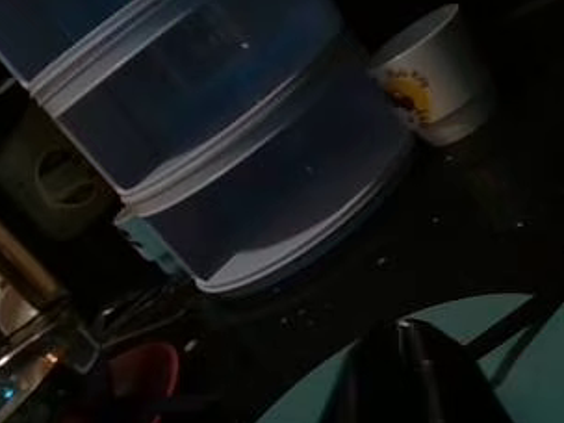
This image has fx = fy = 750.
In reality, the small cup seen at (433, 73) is 2.7 in wide.
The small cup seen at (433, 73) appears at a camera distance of 21.4 in.
